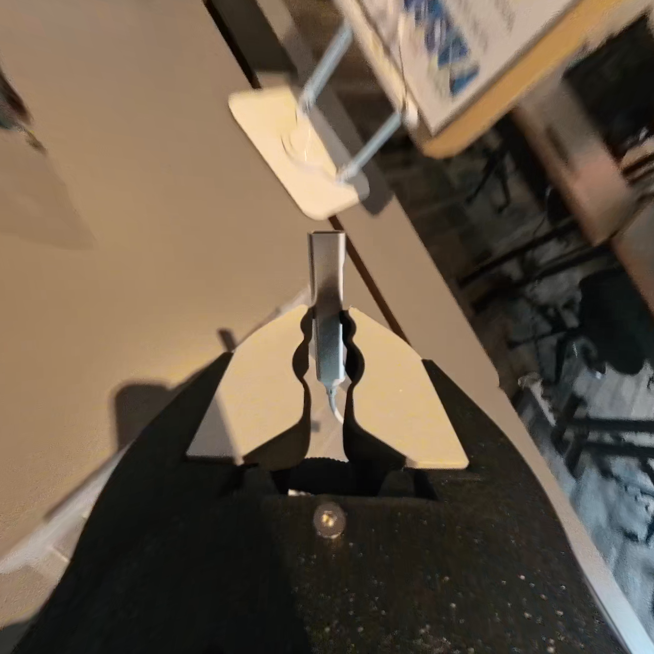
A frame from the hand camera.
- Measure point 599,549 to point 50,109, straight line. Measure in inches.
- Somewhere around 113.2 inches.
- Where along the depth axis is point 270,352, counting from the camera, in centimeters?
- I'd estimate 9.6 centimeters.
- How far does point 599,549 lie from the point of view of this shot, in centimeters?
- That's 166.5 centimeters.
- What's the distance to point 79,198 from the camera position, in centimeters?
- It's about 30.6 centimeters away.
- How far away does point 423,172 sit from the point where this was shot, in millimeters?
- Point 423,172 sits about 1947 millimeters away.
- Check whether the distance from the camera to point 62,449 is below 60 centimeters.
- Yes.
